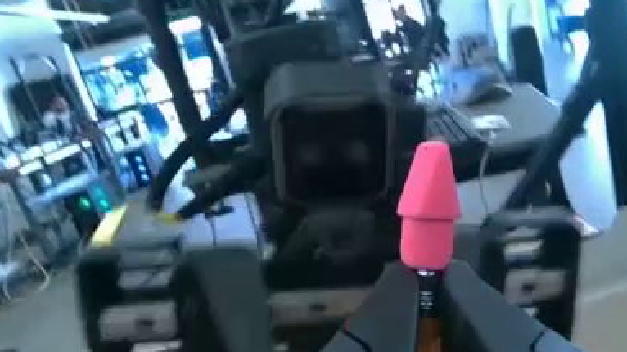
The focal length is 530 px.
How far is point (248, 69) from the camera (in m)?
0.24
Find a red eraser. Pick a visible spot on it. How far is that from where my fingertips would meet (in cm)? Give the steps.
Where the fingertips would meet: at (427, 290), depth: about 11.0 cm
Red eraser: at (428, 210), depth: about 10.2 cm
Ahead = object depth - fingertip depth = 10.2 - 11.0 = -0.8 cm
Right of the fingertips: about -0.1 cm
Down from the fingertips: about -1.7 cm
Distance = sqrt(ahead^2 + right^2 + down^2) = sqrt((-0.8)^2 + (-0.1)^2 + (-1.7)^2) = 1.9 cm
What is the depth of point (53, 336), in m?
3.04
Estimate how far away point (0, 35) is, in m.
4.35
